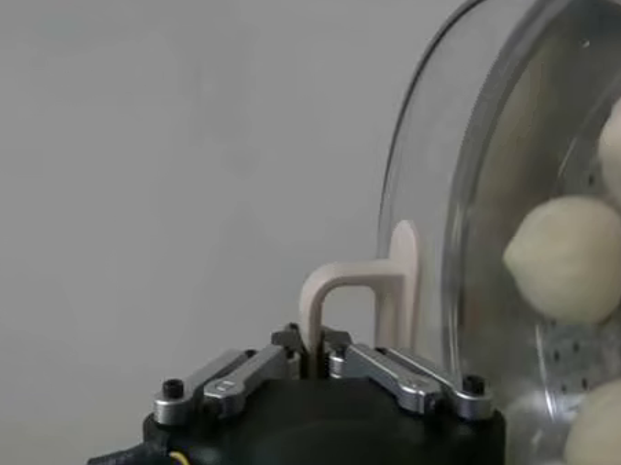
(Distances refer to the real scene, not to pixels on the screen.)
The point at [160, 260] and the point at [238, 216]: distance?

10.9 cm.

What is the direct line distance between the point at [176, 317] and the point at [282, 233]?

16.5 cm.

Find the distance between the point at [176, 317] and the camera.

54.0 cm.

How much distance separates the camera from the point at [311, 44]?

49.1 cm.

